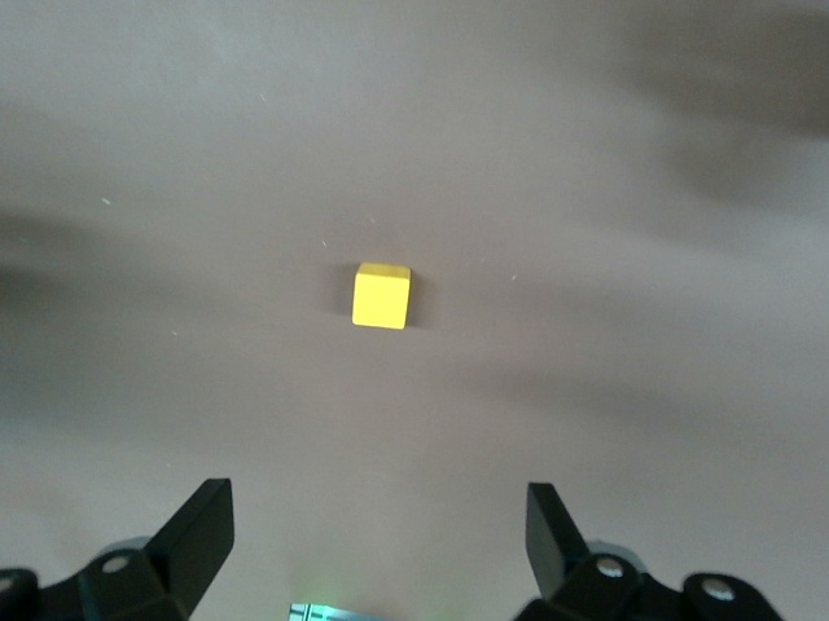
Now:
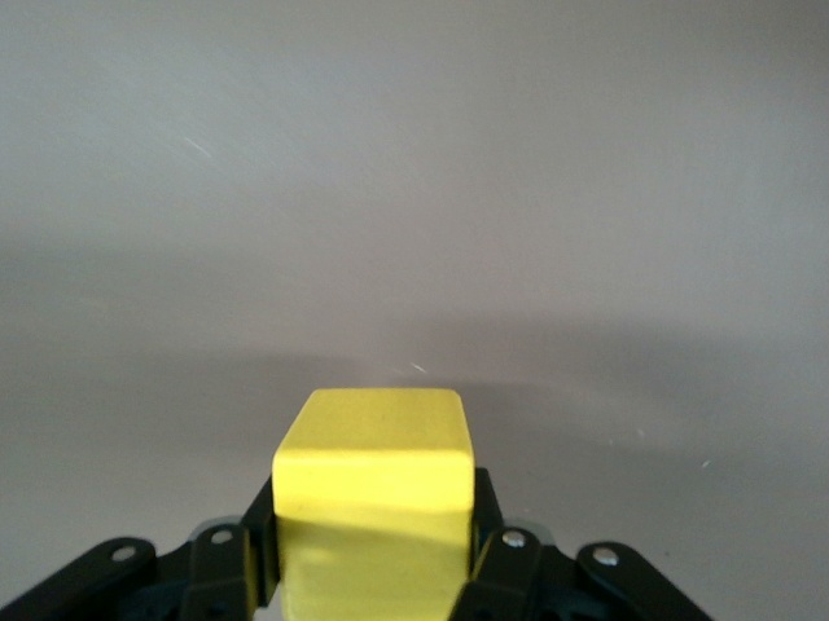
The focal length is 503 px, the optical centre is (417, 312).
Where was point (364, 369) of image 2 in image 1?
[343, 218]
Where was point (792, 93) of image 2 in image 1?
[557, 87]
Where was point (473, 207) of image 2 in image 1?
[400, 136]
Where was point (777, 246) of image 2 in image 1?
[550, 164]
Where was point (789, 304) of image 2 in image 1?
[555, 194]
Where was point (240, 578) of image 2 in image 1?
on the gripper
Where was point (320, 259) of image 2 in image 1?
[322, 159]
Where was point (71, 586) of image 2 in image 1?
on the gripper
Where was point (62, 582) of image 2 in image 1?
on the gripper
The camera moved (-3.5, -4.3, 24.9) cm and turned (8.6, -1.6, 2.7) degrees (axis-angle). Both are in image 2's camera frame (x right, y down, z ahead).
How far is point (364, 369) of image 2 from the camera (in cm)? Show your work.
Match in image 1: (343, 218)
Lens distortion: small
Corrected for the turn = (343, 218) rotated by (-8.6, 1.6, -2.7) degrees = (356, 298)
Disparity in y = 298 − 369 = -71 px
Pixels from centre = 298 − 312 = -14 px
Depth = (focal length × move down − pixels from centre × move ahead) / disparity = (503 × (-4.3) − (-14) × 24.9) / (-71) = (-2162.9 − (-348.6)) / (-71) = -1814.3 / (-71) = 25.6 cm
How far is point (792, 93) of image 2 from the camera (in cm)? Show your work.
Match in image 1: (557, 87)
Lens distortion: small
Corrected for the turn = (557, 87) rotated by (-8.6, 1.6, -2.7) degrees = (556, 165)
Disparity in x = 556 − 792 = -236 px
Pixels from centre = 556 − 417 = 139 px
Depth = (focal length × move right − pixels from centre × move ahead) / disparity = (503 × (-3.5) − 139 × 24.9) / (-236) = (-1760.5 − 3461.1) / (-236) = -5221.6 / (-236) = 22.1 cm
